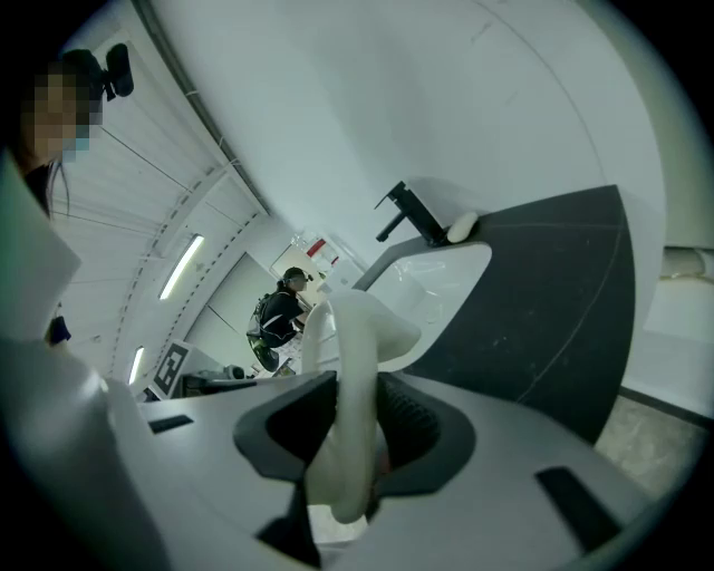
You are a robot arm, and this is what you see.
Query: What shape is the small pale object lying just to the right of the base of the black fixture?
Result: Rounded oval
Query: Identify whichever of point (229, 302) and point (218, 194) lies farther from the camera.
Result: point (229, 302)
Query: Of the point located at (355, 336) and point (421, 292), which sits deeper in the scene?
Result: point (421, 292)
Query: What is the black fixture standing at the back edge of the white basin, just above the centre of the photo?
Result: A faucet
Query: Where along the depth axis is point (243, 156), counting from the camera? Measure in cm.
Result: 122.9 cm
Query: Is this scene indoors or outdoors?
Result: Indoors
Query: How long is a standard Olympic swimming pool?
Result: 50 metres
Query: How far is point (432, 363) from where the picture was taken? Measure in cm.
Result: 17.6 cm
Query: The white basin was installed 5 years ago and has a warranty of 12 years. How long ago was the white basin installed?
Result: 5 years ago
